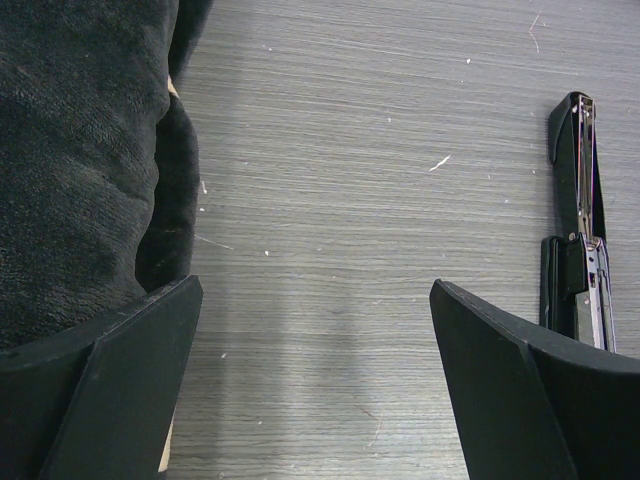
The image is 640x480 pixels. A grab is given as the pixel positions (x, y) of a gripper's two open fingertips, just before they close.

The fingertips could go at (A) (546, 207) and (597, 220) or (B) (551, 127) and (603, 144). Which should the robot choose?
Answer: A

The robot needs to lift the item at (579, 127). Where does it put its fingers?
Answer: [[531, 189], [612, 229]]

